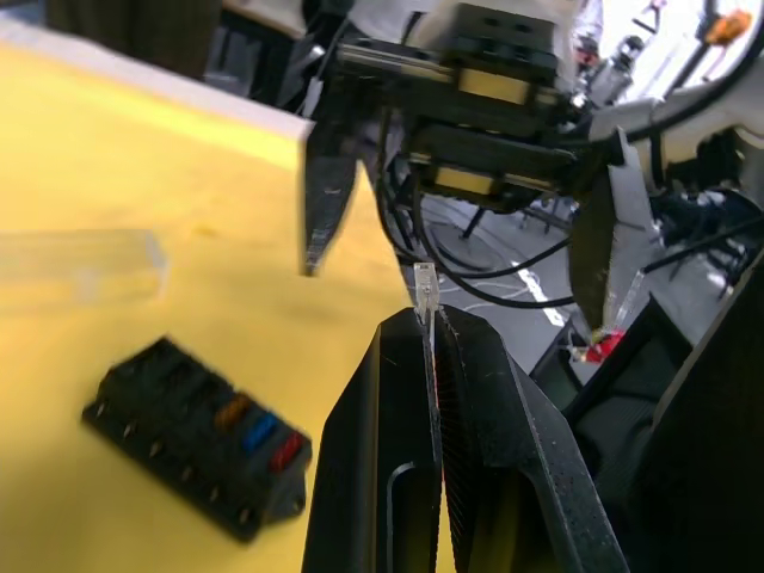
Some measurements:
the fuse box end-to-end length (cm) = 10
